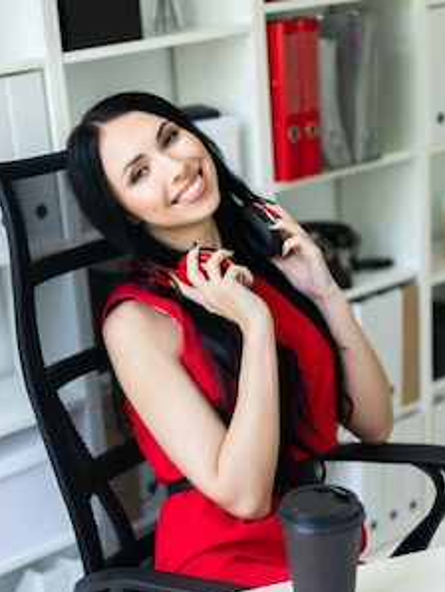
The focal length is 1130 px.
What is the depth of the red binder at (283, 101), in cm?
264.5
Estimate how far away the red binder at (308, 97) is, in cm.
268.2
